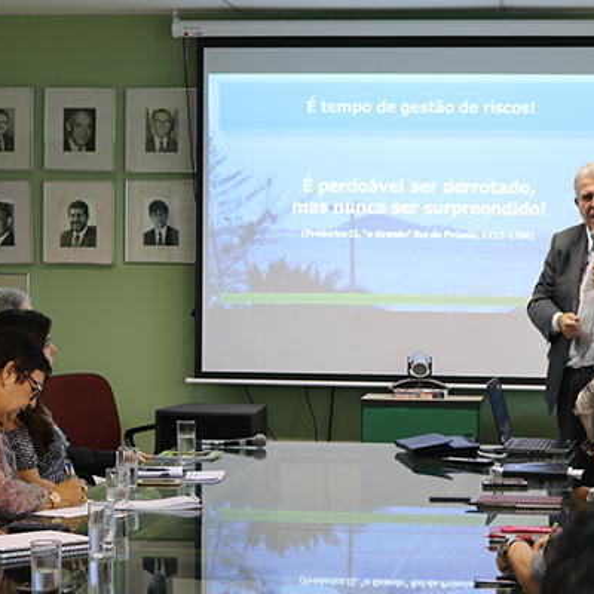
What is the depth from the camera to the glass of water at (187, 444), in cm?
349.6
